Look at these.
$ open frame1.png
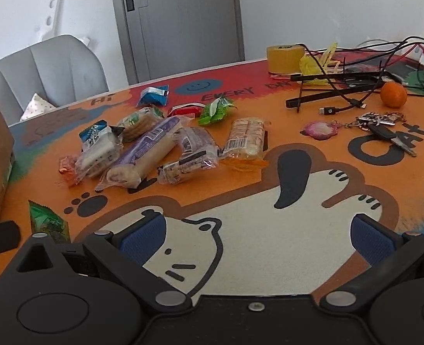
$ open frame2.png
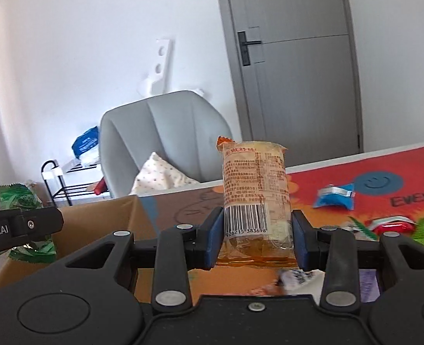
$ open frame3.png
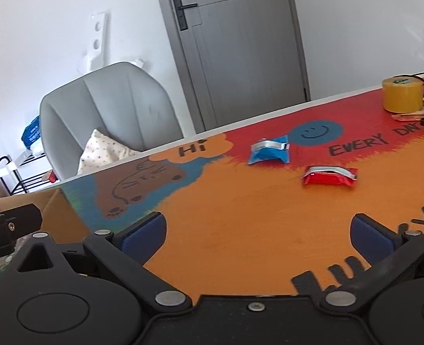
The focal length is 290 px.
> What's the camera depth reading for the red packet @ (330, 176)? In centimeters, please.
About 32.6 cm.
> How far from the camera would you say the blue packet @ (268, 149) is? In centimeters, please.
About 40.7 cm from the camera.
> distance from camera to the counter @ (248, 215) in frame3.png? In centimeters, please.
Around 33.5 cm.
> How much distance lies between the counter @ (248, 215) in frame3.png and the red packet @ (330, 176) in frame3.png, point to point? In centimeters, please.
Somewhere around 10.8 cm.
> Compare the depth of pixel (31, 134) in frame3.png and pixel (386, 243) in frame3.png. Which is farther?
That's pixel (31, 134) in frame3.png.
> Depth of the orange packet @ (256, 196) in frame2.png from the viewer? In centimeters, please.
Close to 13.9 cm.
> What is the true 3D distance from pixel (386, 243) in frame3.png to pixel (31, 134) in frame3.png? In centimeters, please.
It comes to 221.2 cm.
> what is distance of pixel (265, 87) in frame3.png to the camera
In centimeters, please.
About 194.5 cm from the camera.
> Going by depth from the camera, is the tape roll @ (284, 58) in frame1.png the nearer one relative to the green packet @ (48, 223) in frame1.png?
no
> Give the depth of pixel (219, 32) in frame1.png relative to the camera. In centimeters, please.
It's roughly 190.8 cm from the lens.
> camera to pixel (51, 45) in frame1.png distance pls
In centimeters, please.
Maybe 92.4 cm.
